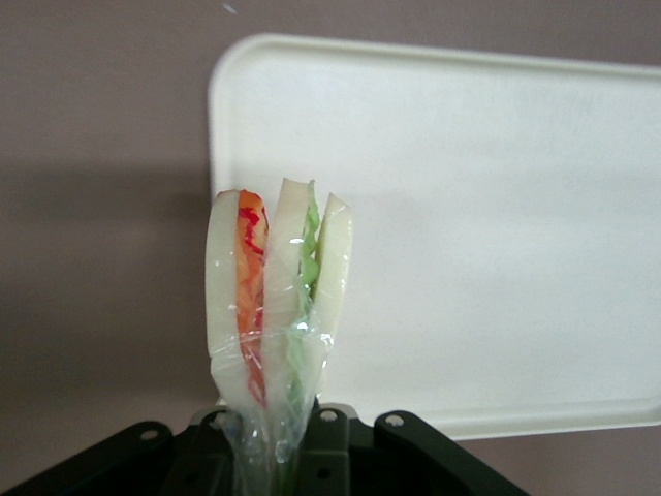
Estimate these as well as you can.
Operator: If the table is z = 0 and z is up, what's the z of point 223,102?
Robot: approximately 0.000 meters
